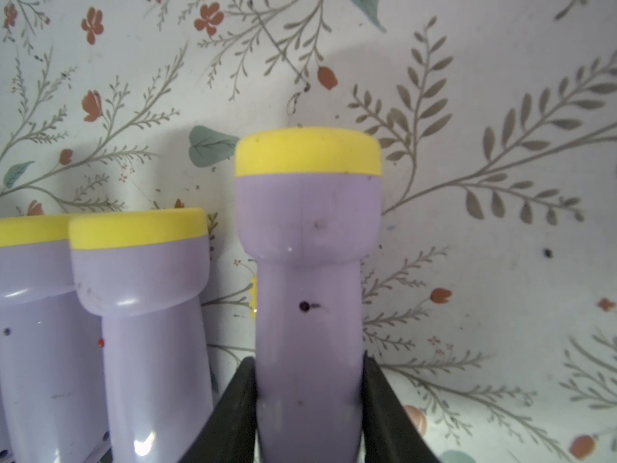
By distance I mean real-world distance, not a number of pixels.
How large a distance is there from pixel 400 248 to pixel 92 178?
164 mm

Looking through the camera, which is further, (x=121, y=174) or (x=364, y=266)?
(x=121, y=174)

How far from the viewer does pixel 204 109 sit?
4.74 inches

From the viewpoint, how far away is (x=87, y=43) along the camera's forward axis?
139 mm

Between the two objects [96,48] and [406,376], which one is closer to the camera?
[406,376]

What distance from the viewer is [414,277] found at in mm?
98

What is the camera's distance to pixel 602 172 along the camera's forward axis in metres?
0.081

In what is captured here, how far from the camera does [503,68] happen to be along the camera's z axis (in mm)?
87

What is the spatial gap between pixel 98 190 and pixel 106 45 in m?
0.072

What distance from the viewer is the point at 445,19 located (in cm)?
9.1

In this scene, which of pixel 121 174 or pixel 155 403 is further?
pixel 121 174

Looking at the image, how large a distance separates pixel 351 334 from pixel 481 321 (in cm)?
5.1

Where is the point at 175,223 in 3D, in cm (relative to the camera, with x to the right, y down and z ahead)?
(-4.7, -0.3, 9.2)

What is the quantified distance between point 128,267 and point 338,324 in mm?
70

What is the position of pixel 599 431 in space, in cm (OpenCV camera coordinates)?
(9.4, 6.0, 8.5)

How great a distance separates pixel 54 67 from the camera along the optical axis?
14.7 centimetres

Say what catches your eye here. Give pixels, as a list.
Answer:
- purple flashlight (307, 248)

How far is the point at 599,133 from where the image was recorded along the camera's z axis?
81 millimetres
